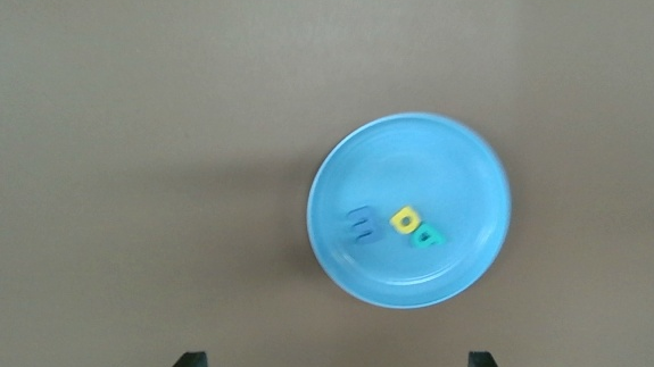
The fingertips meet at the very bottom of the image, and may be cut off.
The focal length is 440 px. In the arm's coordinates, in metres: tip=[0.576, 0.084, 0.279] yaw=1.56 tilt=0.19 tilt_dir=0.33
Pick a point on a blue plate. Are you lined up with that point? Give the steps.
Blue plate: at (411, 195)
Going straight down, the gripper lands at: (338, 184)
Gap right in the picture ≈ 0.072 m
Gap up in the picture ≈ -0.016 m
Picture right, in the arm's axes = (cos(yaw), sin(yaw)) = (cos(1.56), sin(1.56)) = (0.011, 1.000)
Picture up, in the arm's axes = (-sin(yaw), cos(yaw)) = (-1.000, 0.011)
Move = gap right × picture right + gap up × picture up = 0.072 × (0.011, 1.000) + (-0.016) × (-1.000, 0.011) = (0.017, 0.072) m
New position = tip + move = (0.576, 0.084) + (0.017, 0.072) = (0.593, 0.156) m
Length of the move = √(0.017² + 0.072²) = 0.074 m
Lined up (within 0.02 m)? 0.074 ≥ 0.02, so no
